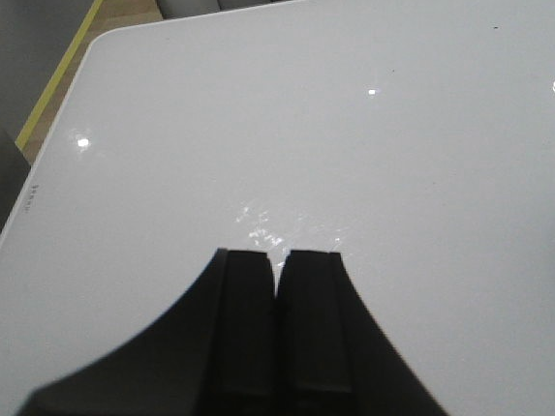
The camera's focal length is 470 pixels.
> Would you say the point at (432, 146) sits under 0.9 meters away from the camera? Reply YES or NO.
YES.
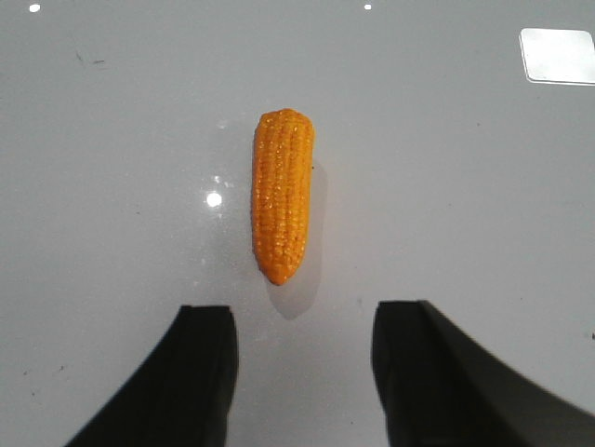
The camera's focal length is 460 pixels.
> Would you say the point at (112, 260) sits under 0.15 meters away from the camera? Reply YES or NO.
NO.
